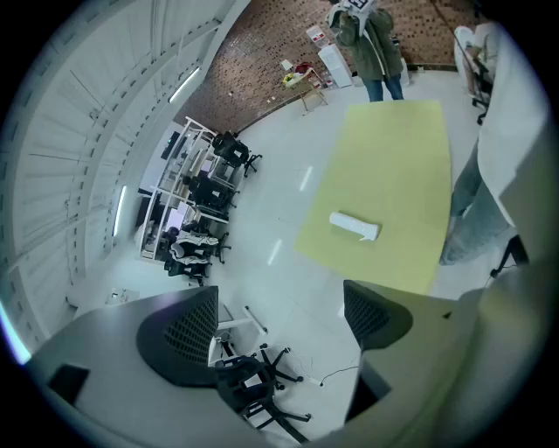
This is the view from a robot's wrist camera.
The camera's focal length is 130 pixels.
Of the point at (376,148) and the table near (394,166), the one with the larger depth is the point at (376,148).
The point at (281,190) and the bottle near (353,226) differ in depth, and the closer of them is the bottle near (353,226).
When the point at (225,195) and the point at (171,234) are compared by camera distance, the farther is the point at (225,195).
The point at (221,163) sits 3.42 meters from the camera.
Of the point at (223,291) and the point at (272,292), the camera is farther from the point at (223,291).
